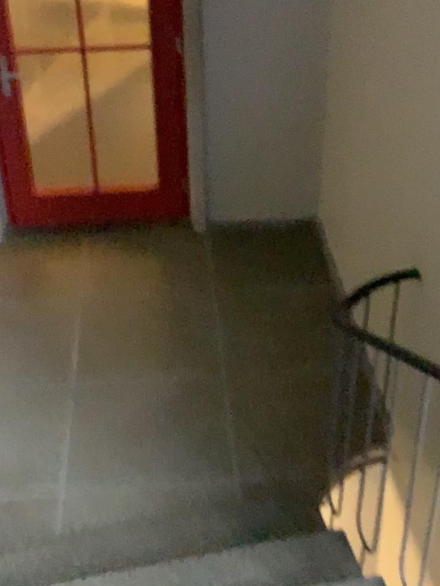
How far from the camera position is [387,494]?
348 cm

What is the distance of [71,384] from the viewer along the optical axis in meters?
4.32

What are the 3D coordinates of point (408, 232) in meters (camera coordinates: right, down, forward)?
(0.73, -0.24, 3.52)

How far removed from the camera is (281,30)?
4755mm

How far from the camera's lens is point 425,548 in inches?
132

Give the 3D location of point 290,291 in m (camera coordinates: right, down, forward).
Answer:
(0.38, -0.01, 4.90)

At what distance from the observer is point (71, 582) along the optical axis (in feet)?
10.3

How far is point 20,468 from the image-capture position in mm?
3870

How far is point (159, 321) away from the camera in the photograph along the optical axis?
15.5ft

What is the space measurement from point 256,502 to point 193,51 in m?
2.47

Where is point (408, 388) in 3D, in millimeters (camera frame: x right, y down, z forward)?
(708, 358, 3425)

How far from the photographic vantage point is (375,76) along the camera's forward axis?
3.86 meters

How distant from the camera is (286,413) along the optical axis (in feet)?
13.5
